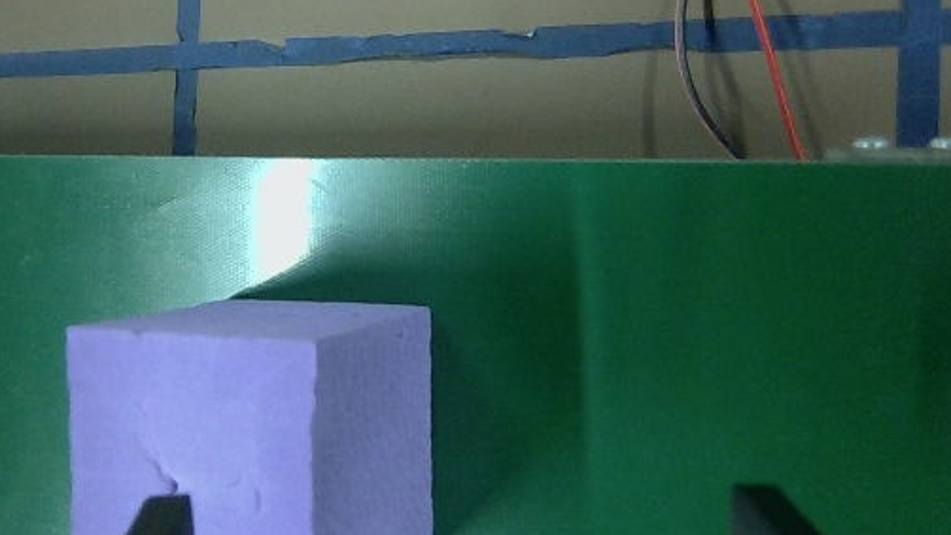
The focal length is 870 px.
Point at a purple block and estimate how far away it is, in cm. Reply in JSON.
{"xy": [276, 411], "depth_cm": 17.4}
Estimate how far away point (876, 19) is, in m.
0.24
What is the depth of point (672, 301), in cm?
19.5
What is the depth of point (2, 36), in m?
0.36
